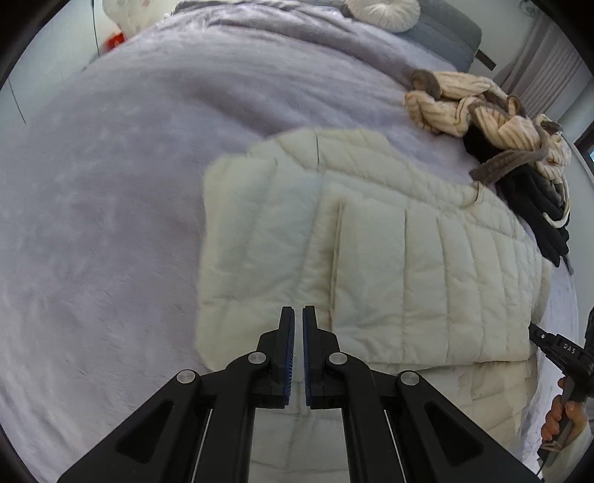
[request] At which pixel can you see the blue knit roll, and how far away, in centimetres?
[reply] not visible
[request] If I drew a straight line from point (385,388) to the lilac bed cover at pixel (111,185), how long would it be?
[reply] 27.8 centimetres
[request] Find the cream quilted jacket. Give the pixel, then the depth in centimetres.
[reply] (259,242), 15.7 centimetres
